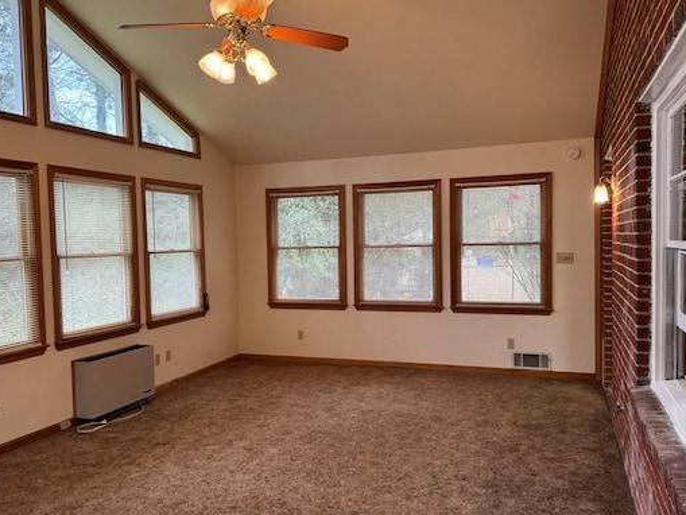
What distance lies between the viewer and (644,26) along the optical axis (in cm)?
242

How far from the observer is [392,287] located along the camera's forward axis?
6.32m

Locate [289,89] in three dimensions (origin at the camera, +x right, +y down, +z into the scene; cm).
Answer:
(-52, -162, 518)

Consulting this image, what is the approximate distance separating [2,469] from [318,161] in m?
4.39

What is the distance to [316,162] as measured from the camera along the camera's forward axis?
257 inches

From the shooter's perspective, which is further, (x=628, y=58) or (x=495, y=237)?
(x=495, y=237)

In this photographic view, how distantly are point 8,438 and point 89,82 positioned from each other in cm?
303

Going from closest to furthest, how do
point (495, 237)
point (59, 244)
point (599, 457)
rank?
point (599, 457) → point (59, 244) → point (495, 237)

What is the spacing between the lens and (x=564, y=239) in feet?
18.6

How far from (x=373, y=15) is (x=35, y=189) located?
9.63 feet

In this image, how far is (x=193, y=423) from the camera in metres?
4.45

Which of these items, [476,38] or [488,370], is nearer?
[476,38]

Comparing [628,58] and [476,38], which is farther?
[476,38]

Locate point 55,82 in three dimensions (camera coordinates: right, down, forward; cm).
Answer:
(-238, -145, 441)

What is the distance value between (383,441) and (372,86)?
314cm

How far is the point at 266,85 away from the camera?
516 centimetres

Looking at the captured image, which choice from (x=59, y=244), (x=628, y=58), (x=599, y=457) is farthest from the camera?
(x=59, y=244)

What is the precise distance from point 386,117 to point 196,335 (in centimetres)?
316

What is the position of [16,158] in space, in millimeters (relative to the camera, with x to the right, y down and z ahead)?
(-2457, -746, 3998)

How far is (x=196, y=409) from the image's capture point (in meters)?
4.85

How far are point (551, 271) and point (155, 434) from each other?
13.6ft

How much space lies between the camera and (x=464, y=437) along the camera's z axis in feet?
13.3

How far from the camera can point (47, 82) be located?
4272 mm
